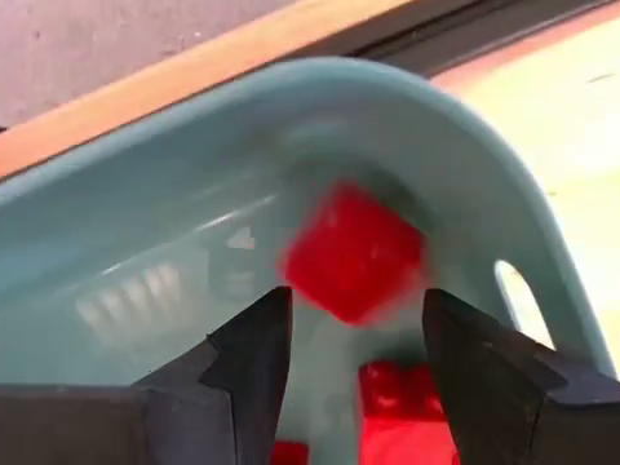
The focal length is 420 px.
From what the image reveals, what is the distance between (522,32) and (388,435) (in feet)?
0.463

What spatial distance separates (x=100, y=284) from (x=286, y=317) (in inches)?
3.75

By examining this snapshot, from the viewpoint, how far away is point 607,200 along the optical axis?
0.488 feet

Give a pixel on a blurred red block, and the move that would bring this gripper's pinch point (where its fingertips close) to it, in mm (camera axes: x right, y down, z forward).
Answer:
(353,252), offset (1, -14, 24)

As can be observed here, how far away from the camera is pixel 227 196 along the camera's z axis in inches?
5.80

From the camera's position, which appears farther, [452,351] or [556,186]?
[556,186]

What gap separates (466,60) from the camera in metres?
0.141

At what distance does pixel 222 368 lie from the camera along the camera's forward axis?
6.5cm

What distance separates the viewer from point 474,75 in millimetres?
145

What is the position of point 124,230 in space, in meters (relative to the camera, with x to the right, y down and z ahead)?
(-0.063, -0.001, 0.143)

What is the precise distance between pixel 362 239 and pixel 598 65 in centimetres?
10.4

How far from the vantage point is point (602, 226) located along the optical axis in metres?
0.150

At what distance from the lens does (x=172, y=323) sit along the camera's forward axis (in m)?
0.158

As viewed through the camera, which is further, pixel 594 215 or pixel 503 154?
pixel 594 215

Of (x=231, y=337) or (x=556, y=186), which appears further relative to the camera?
(x=556, y=186)

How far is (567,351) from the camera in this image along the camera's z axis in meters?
0.082

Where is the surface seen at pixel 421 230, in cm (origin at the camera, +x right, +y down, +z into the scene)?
(3.7, -0.1, 13.7)

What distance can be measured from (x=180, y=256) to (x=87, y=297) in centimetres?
3.9
